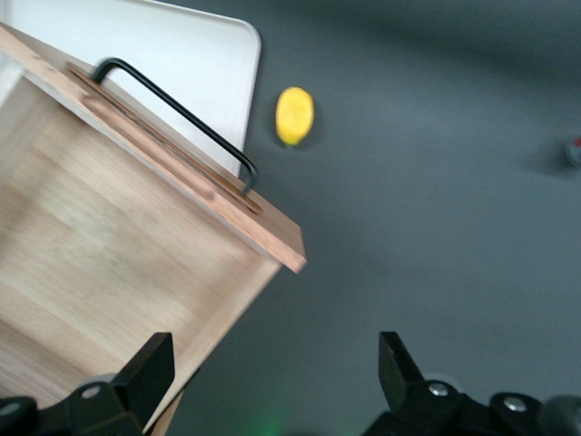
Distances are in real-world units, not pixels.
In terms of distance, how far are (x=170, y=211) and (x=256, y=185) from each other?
10.60 inches

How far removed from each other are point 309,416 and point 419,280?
0.346 meters

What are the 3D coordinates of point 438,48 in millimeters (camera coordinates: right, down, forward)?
(224, -263, 538)

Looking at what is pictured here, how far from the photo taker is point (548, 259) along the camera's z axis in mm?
619

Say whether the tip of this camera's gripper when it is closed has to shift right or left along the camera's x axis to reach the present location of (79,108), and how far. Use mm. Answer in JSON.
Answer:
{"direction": "left", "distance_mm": 112}

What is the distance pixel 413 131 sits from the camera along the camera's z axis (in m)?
0.565

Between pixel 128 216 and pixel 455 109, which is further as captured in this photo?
pixel 455 109

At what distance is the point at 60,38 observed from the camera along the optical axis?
0.521 m

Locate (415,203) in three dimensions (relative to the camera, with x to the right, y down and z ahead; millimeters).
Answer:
(204, -25, 592)

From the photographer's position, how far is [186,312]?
336mm

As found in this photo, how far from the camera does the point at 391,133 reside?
1.854ft

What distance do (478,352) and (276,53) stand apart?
2.120 feet

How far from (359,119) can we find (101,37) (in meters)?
0.413

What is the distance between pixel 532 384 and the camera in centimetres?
67.7

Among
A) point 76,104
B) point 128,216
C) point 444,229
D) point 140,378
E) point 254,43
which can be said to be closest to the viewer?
point 140,378

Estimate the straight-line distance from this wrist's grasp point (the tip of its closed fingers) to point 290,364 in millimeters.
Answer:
549

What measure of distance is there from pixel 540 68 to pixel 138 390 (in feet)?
2.243

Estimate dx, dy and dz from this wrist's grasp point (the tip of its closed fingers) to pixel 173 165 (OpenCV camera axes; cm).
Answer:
(-5.9, -8.3, 4.5)

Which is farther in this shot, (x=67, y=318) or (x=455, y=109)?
(x=455, y=109)

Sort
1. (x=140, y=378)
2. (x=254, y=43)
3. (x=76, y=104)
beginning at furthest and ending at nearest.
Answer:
(x=254, y=43), (x=76, y=104), (x=140, y=378)

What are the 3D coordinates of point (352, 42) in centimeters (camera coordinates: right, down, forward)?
(8.9, -27.0, 53.3)

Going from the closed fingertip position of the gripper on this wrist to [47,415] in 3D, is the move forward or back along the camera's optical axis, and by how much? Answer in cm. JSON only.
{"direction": "back", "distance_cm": 5.7}

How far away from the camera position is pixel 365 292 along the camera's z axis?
62.6 cm

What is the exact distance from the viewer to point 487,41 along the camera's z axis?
1.761 feet

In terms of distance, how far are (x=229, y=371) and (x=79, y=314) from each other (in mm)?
386

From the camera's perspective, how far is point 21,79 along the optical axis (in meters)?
0.218
